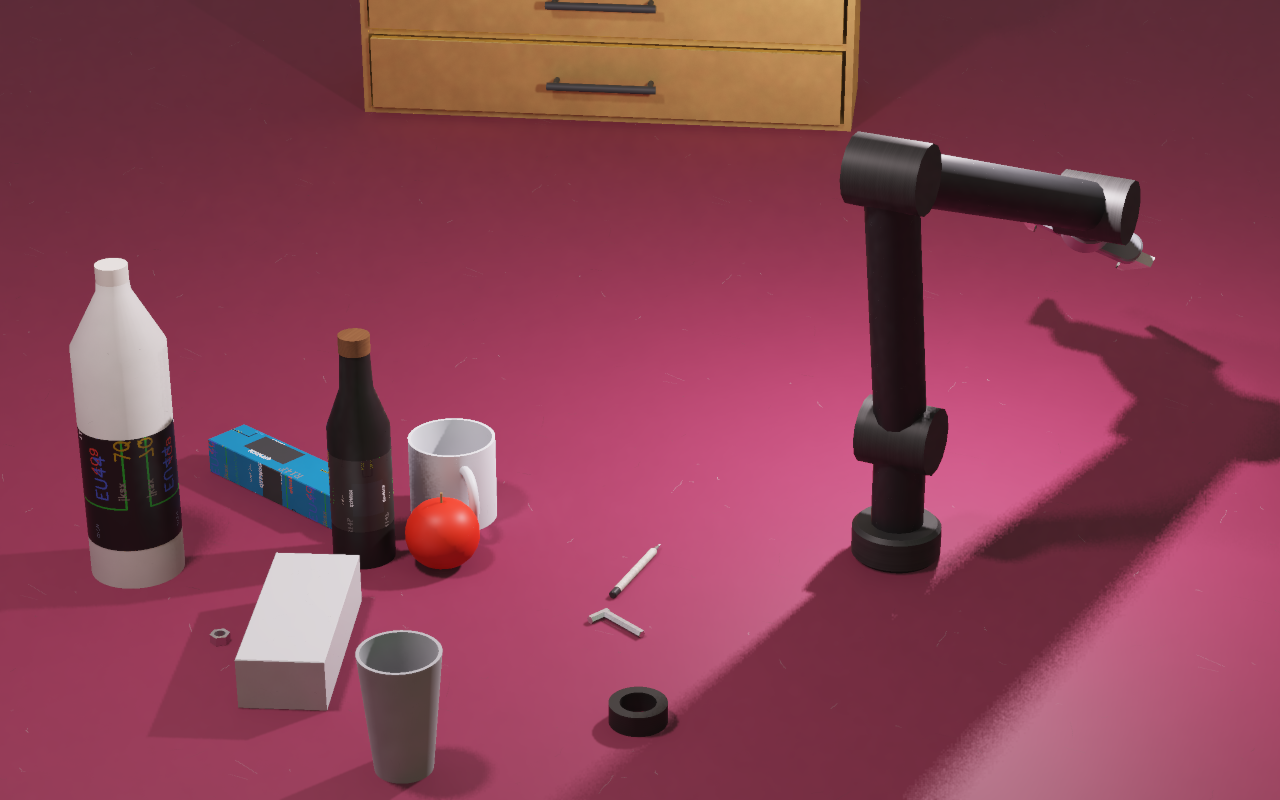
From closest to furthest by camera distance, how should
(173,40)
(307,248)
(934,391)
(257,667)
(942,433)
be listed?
(257,667) < (942,433) < (934,391) < (307,248) < (173,40)

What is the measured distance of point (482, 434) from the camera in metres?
2.652

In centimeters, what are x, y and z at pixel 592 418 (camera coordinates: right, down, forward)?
(-5.0, 2.0, 285.5)

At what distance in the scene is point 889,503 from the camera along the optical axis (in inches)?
99.84

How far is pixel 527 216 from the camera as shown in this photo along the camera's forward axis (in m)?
3.383

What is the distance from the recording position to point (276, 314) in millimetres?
3105

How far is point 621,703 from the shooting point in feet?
7.597

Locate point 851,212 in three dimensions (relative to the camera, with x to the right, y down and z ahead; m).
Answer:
(0.267, -0.237, 3.394)

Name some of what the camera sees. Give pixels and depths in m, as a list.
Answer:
- bottle [126,437]: 2.458 m
- nut [220,637]: 2.427 m

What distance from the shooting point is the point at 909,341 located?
244.2cm

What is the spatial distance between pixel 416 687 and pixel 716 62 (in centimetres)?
163.4

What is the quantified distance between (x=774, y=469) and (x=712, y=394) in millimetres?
189

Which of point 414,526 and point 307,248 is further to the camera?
point 307,248

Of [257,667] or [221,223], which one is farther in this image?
[221,223]

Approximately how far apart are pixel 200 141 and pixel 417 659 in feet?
5.116

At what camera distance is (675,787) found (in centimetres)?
222.3

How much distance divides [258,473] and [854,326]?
75.3 cm

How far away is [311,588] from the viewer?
242.5 cm
